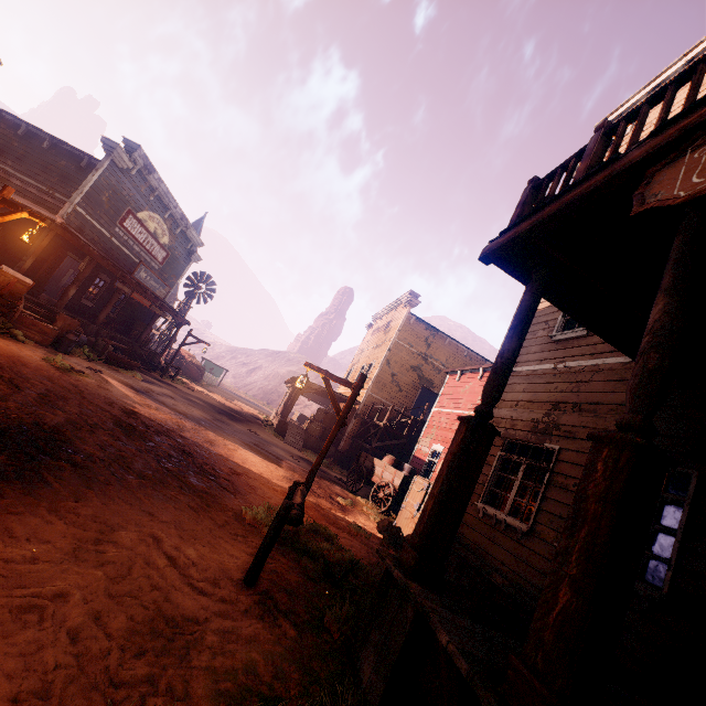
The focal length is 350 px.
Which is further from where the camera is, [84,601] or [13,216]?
[13,216]

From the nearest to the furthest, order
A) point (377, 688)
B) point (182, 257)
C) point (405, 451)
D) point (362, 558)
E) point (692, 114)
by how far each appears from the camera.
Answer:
1. point (692, 114)
2. point (377, 688)
3. point (362, 558)
4. point (405, 451)
5. point (182, 257)

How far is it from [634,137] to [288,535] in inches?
259

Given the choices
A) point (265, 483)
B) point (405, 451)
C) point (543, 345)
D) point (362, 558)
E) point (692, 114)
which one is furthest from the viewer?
point (405, 451)

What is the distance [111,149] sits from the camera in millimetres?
14875

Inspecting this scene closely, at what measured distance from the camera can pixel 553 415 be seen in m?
6.54

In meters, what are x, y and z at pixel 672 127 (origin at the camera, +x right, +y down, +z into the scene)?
(2.25, -1.59, 2.48)

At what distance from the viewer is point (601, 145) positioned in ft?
11.9

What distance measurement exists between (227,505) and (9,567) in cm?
345

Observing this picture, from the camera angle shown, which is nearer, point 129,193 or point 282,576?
point 282,576

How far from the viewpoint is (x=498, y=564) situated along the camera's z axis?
597 centimetres

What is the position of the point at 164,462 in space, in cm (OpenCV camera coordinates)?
(-336, 196, 630)

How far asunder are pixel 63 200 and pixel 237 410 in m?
14.5

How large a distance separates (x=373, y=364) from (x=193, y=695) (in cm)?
2263

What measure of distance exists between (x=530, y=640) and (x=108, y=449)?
19.6ft

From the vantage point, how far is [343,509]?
10.3 meters

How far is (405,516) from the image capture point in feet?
35.6

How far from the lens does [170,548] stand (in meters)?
3.66

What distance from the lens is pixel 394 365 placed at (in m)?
23.5

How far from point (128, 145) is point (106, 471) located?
1688cm

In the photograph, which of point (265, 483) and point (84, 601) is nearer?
point (84, 601)

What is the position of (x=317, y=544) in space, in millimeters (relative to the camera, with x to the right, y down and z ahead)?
(-623, 3327, 6137)

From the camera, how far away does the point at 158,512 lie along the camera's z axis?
435 cm
